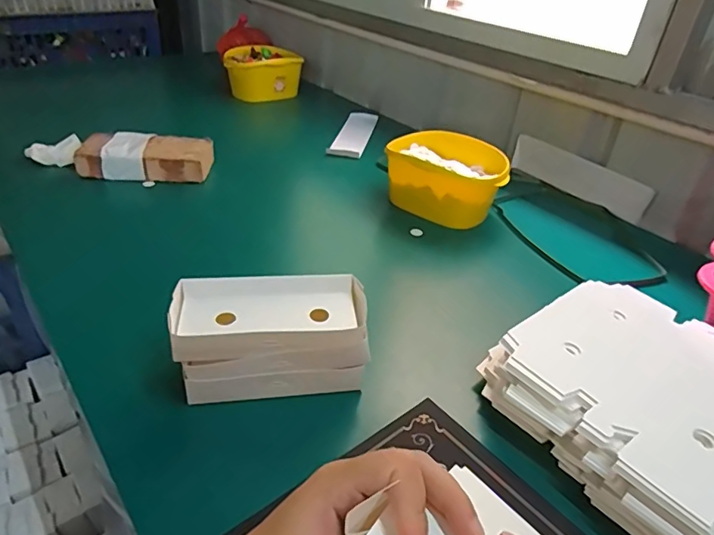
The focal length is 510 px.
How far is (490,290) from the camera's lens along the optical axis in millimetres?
962

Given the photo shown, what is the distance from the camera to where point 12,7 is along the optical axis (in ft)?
5.338

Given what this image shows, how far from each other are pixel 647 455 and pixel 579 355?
11.5cm

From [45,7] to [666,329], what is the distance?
6.637 feet

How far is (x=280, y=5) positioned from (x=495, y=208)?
3.474ft

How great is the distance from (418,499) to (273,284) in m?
0.348

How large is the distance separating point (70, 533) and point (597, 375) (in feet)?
2.304

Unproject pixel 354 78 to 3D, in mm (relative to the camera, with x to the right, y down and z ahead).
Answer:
(-7, -536, 1431)

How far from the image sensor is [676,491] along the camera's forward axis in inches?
16.02

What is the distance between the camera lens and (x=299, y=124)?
1540 mm

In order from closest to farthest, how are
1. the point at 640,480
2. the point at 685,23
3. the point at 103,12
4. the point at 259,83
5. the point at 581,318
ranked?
the point at 640,480 → the point at 581,318 → the point at 685,23 → the point at 259,83 → the point at 103,12

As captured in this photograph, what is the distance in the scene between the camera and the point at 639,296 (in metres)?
0.615

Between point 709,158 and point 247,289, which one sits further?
point 709,158

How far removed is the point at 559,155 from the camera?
101.4cm

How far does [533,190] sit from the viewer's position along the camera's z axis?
1.026 metres

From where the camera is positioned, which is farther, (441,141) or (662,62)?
(441,141)

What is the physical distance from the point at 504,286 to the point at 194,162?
0.622 meters

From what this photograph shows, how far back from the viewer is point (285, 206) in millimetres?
1604

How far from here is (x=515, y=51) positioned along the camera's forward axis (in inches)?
39.68

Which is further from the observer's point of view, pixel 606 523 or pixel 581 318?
pixel 581 318

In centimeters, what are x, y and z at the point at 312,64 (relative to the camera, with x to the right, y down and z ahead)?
(-13.3, -60.8, 151.6)

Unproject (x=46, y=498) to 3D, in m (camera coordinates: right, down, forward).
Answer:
(-0.447, 0.333, 0.728)

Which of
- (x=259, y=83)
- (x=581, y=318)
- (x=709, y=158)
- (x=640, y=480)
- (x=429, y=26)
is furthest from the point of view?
(x=259, y=83)
